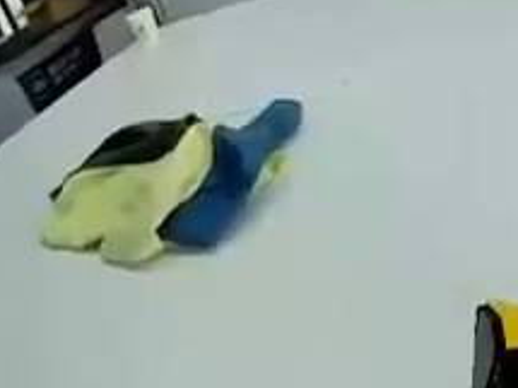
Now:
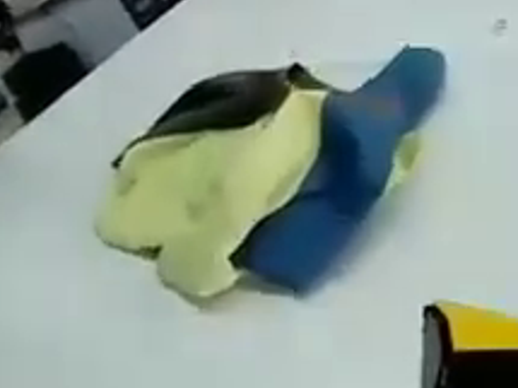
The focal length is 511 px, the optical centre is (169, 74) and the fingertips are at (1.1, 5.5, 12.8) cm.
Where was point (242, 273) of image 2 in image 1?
[164, 243]
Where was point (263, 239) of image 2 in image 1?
[179, 218]
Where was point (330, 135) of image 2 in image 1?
[220, 150]
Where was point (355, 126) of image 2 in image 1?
[236, 142]
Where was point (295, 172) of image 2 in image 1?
[197, 174]
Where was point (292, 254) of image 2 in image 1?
[201, 224]
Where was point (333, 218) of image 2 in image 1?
[226, 201]
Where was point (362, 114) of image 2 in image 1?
[240, 135]
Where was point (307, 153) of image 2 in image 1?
[204, 162]
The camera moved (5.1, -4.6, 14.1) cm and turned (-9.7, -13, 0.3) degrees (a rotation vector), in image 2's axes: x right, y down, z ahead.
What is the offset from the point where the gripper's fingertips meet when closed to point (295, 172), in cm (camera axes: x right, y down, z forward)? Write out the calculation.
Match in image 1: (197, 174)
Lens distortion: small
Without the rotation = (197, 174) rotated by (9.7, 13, -0.3) degrees = (316, 88)
Shift in y = 88 - 172 = -84 px
Pixels from centre = 88 - 74 = 14 px
Depth = (focal length * move down - pixels from centre * move ahead) / shift = (511 * (-4.6) - 14 * 14.1) / (-84) = (-2350.6 - 197.4) / (-84) = -2548 / (-84) = 30.3 cm
Right of the camera ≈ 7.7 cm
Down from the camera ≈ 6.0 cm
From the fingertips = (right, down, depth) - fingertips = (7.7, 6.0, 30.3) - (1.1, 5.5, 12.8) = (6.6, 0.5, 17.5) cm
Between the fingers? no
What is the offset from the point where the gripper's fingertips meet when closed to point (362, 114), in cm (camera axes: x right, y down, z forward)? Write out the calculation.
Match in image 1: (240, 135)
Lens distortion: significant, but it mostly cancels in the depth
Without the rotation = (240, 135) rotated by (9.7, 13, -0.3) degrees = (364, 48)
Shift in y = 48 - 114 = -66 px
Pixels from centre = 48 - 74 = -26 px
Depth = (focal length * move down - pixels from centre * move ahead) / shift = (511 * (-4.6) - (-26) * 14.1) / (-66) = (-2350.6 - (-366.6)) / (-66) = -1984 / (-66) = 30.1 cm
Right of the camera ≈ 11.9 cm
Down from the camera ≈ 2.5 cm
From the fingertips = (right, down, depth) - fingertips = (11.9, 2.5, 30.1) - (1.1, 5.5, 12.8) = (10.8, -3.0, 17.3) cm
Between the fingers? no
